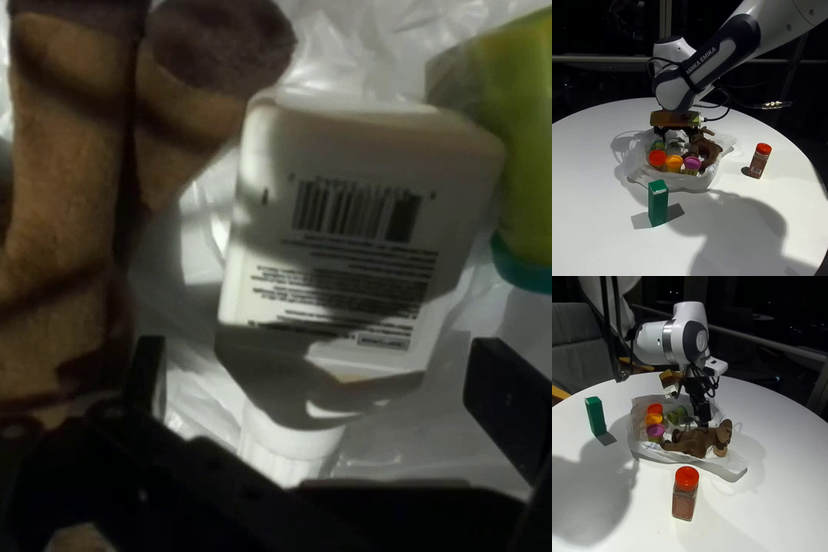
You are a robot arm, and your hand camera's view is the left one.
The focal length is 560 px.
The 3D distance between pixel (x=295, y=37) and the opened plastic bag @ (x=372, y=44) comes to 2.1 cm.
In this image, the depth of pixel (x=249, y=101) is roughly 12.9 cm.
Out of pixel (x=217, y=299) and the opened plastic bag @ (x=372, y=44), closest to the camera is the opened plastic bag @ (x=372, y=44).
